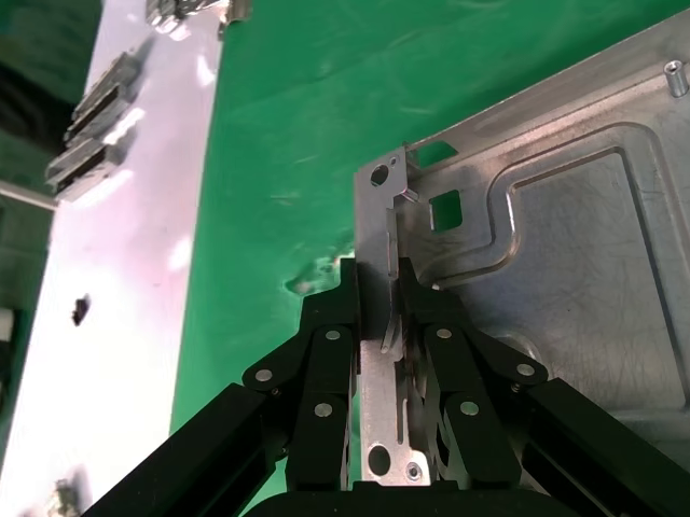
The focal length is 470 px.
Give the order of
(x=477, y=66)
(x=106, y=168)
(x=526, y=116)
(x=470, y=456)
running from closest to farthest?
(x=470, y=456) < (x=526, y=116) < (x=477, y=66) < (x=106, y=168)

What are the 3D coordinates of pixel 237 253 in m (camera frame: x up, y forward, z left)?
(0.002, 0.247, 0.056)

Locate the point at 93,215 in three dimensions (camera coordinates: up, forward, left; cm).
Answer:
(5.4, 59.6, 32.1)

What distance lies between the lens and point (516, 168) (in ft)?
0.55

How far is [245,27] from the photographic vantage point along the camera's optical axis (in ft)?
0.98

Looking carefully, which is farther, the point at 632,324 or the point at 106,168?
the point at 106,168

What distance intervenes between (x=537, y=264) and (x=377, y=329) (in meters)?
0.06

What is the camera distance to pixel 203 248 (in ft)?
0.86

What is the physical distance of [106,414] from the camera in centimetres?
47.5

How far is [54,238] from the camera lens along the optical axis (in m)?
0.65

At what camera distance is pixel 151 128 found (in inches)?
22.11

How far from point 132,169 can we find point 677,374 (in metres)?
0.58

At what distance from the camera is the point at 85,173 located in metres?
0.59

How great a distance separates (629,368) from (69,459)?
1.815 feet

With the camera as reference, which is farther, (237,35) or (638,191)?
(237,35)

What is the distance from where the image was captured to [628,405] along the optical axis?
131 millimetres

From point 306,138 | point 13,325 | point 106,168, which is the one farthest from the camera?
point 13,325

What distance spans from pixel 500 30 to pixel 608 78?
0.198 feet

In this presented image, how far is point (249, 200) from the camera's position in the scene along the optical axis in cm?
25.3

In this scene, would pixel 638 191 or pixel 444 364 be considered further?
pixel 638 191

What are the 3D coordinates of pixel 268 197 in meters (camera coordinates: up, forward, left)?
(0.032, 0.245, 0.040)

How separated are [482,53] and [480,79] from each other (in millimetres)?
12

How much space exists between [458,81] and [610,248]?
97mm
